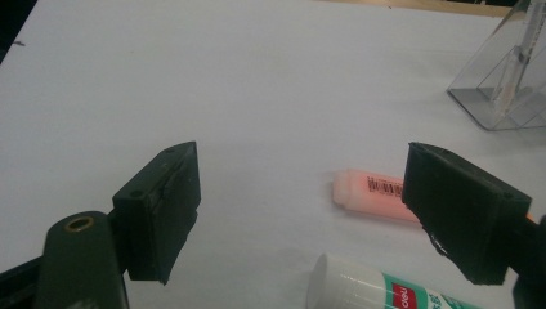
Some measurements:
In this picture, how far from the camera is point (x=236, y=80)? About 22.6 cm.
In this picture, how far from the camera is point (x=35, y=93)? About 18.1 cm.
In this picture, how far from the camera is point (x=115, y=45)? About 22.6 cm.
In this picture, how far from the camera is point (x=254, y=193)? About 16.4 cm.
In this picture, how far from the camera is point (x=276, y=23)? About 30.0 cm.
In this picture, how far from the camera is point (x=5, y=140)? About 15.6 cm.
